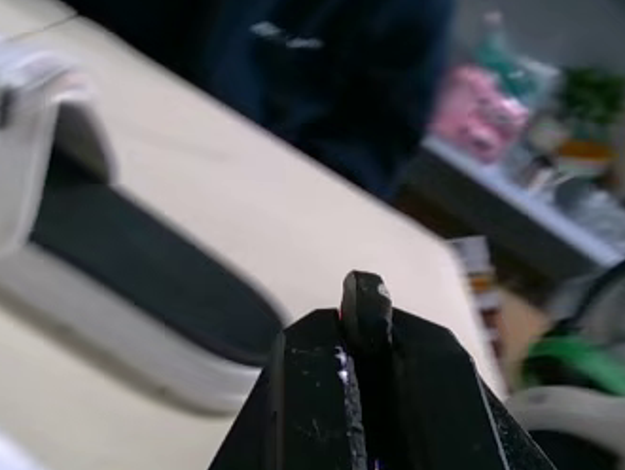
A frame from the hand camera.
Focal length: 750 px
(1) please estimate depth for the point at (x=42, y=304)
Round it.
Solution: 27 cm
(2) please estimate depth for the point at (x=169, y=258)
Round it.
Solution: 32 cm
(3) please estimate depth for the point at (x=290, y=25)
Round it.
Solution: 83 cm
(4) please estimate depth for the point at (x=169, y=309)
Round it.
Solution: 28 cm
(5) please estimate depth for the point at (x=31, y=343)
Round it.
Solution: 26 cm
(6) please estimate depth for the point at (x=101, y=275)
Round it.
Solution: 27 cm
